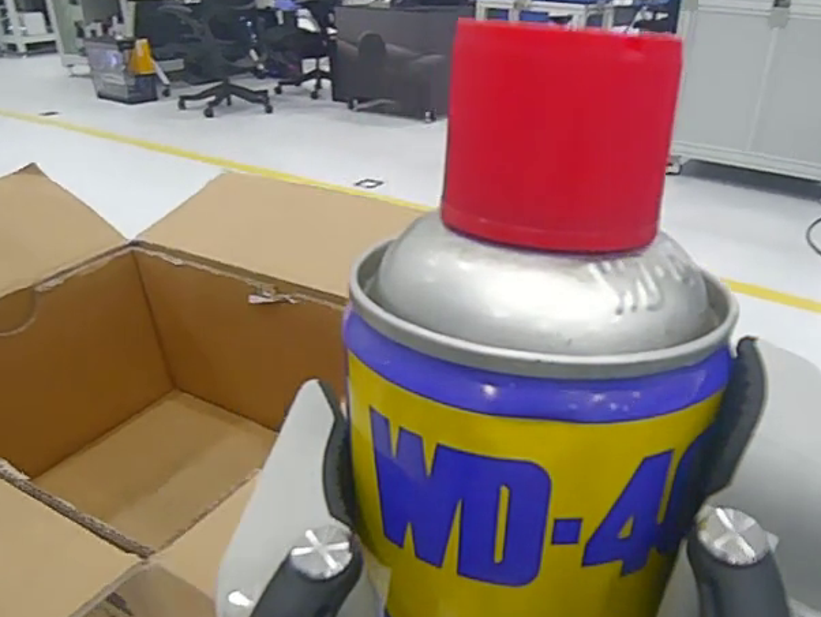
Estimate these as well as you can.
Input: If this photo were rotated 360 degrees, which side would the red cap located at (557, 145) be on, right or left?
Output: Right.
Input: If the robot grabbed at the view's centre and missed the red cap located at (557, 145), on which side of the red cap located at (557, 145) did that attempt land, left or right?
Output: Left.
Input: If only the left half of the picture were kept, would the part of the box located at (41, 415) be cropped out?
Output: No.
